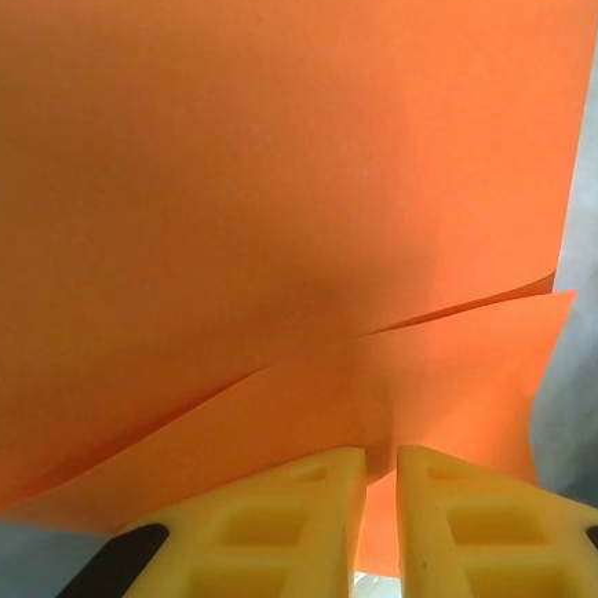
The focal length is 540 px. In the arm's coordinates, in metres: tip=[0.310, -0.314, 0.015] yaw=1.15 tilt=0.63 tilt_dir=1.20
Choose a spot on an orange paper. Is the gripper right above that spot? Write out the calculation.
Orange paper: pixel (285, 143)
Spot straight below the gripper: (376, 469)
Gap right in the image ≈ -0.014 m
Gap up in the image ≈ 0.057 m
Image right, in the arm's axes = (cos(yaw), sin(yaw)) = (cos(1.15), sin(1.15)) = (0.408, 0.913)
Image up, in the arm's axes = (-sin(yaw), cos(yaw)) = (-0.913, 0.408)
Move = gap right * image right + gap up * image up = -0.014 * (0.408, 0.913) + 0.057 * (-0.913, 0.408) = (-0.058, 0.010) m
New position = tip + move = (0.310, -0.314) + (-0.058, 0.010) = (0.252, -0.304) m
Distance to move = sqrt((-0.058)^2 + 0.010^2) = 0.059 m
Lined up (within 0.02 m)? 0.059 >= 0.02, so no
